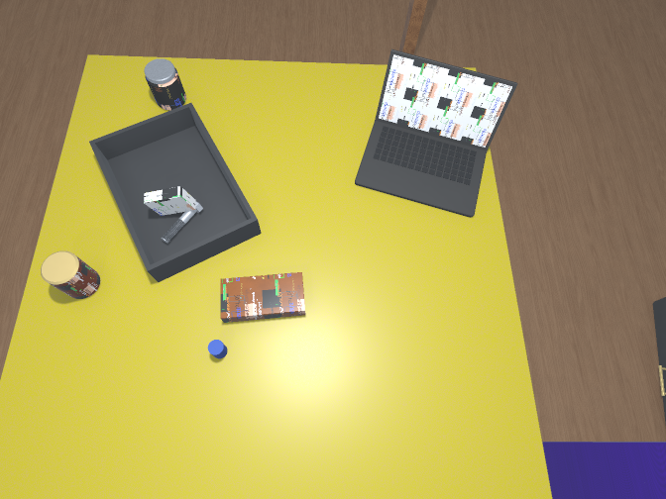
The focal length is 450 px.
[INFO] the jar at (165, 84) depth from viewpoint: 115.0 centimeters
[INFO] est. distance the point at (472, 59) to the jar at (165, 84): 189.4 centimeters
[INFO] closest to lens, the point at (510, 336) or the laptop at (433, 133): The point at (510, 336)
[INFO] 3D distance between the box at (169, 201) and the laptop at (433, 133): 70.1 centimeters
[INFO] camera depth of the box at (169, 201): 102.8 centimeters
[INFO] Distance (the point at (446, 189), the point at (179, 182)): 68.1 centimeters
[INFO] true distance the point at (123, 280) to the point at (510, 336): 89.9 centimeters
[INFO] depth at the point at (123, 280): 104.3 centimeters
